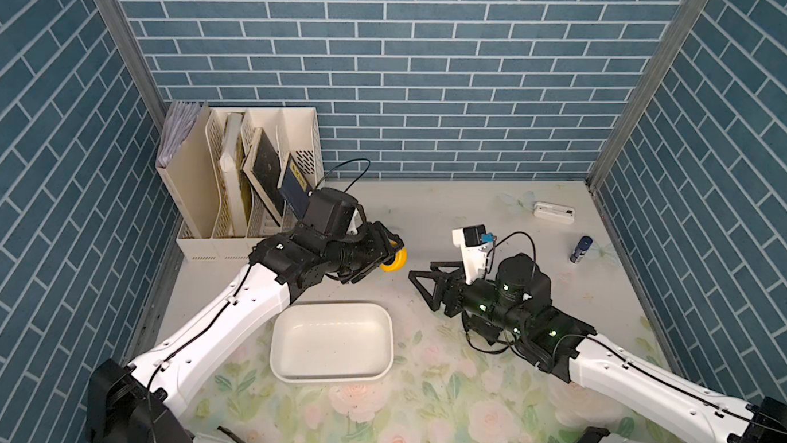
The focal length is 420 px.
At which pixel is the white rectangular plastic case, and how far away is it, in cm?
(560, 213), 113.8 cm
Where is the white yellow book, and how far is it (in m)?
(235, 164), 0.898 m
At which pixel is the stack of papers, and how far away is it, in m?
(182, 116), 0.944 m
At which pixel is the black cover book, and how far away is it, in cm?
(262, 168), 100.9 cm
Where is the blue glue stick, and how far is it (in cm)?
(585, 241), 99.2 cm
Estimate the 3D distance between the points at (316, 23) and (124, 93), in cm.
46.3
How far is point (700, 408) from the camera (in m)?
0.457
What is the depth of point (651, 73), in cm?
99.1
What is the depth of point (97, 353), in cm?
85.1
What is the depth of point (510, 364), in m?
0.896
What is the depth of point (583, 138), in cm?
117.2
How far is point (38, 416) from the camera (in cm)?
70.0
